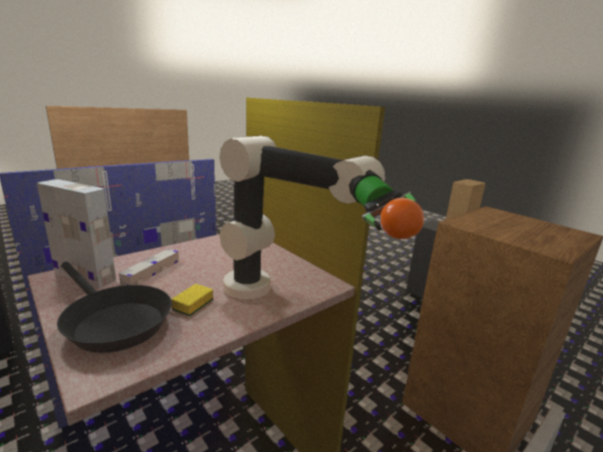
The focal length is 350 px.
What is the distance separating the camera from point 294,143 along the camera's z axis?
3.882 ft

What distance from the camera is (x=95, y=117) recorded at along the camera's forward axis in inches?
91.28

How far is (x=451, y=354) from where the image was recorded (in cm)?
153.8

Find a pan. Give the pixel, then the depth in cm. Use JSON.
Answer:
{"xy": [112, 315], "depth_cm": 87.9}

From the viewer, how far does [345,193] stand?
0.865 metres

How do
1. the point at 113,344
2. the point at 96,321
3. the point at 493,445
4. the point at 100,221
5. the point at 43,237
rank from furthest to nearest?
the point at 493,445, the point at 43,237, the point at 100,221, the point at 96,321, the point at 113,344

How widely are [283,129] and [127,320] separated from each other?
0.755 metres

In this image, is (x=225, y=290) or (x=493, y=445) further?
(x=493, y=445)

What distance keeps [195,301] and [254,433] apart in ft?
3.338

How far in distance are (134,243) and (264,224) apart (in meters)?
0.842

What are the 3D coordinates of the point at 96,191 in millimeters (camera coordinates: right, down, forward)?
(-541, -92, 934)

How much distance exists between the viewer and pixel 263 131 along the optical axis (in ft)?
4.279

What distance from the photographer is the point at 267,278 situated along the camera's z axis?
1.040 m

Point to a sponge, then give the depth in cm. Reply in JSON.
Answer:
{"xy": [192, 299], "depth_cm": 91.5}

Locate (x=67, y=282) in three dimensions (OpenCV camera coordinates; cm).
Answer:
(-67.4, 16.3, 102.2)

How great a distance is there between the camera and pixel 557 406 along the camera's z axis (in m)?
1.846

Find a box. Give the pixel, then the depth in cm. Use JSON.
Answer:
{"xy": [78, 230], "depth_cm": 95.8}

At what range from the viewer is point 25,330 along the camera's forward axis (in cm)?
216.9

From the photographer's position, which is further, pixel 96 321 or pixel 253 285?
pixel 253 285

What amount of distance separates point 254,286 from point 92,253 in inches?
17.58
